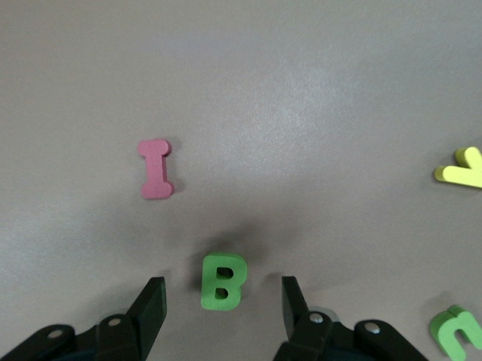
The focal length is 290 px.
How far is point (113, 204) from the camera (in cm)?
16.6
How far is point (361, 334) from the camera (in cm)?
10.0
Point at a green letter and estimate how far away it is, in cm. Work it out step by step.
Position in the image: (224, 270)
Endpoints: (222, 310), (225, 253)
Size in the image = sqrt((225 - 222)**2 + (310 - 253)**2) = 57 px
Actual size ~ 3.2 cm
Distance = focal length * actual size / size in the image = 290 * 3.2 / 57 = 16.3 cm
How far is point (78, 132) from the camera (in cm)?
16.4
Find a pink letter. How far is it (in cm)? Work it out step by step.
Position in the image: (154, 150)
Endpoints: (153, 140), (158, 198)
Size in the image = sqrt((158 - 153)**2 + (198 - 140)**2) = 58 px
Actual size ~ 3.1 cm
Distance = focal length * actual size / size in the image = 290 * 3.1 / 58 = 15.5 cm
